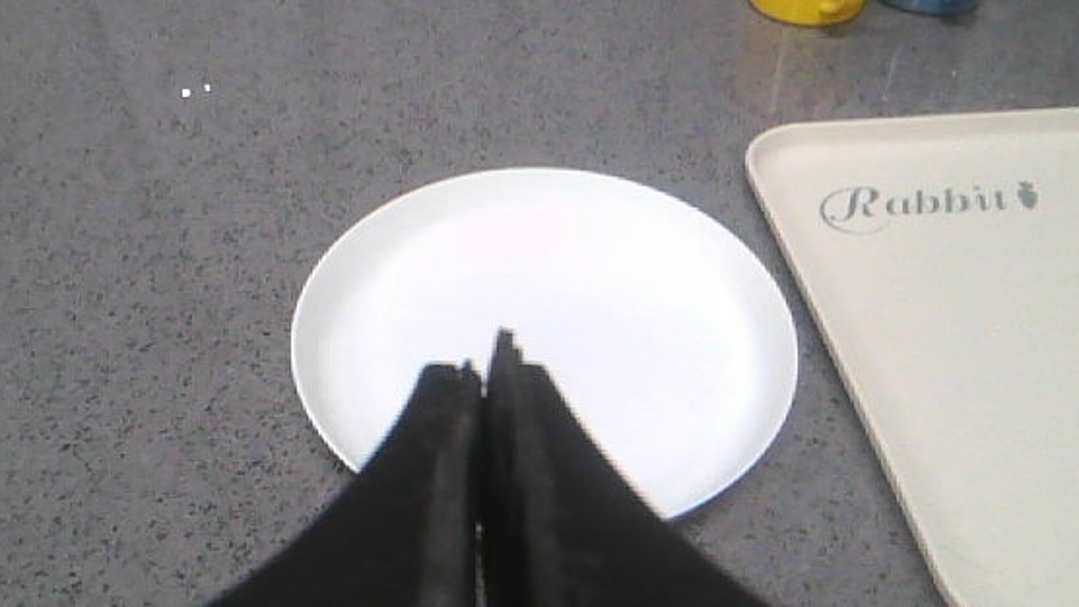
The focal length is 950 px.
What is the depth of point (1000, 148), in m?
0.46
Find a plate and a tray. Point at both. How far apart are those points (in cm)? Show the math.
Plate: at (653, 317), depth ≈ 38.3 cm
Tray: at (942, 237), depth ≈ 40.9 cm
Gap in the image plane ≈ 13.1 cm
Depth gap = 40.9 - 38.3 = 2.6 cm
Straight-line distance = sqrt(gap in the image plane^2 + depth gap^2) = sqrt(13.1^2 + 2.6^2) = 13.4 cm
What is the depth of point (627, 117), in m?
0.50
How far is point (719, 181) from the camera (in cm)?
45.2
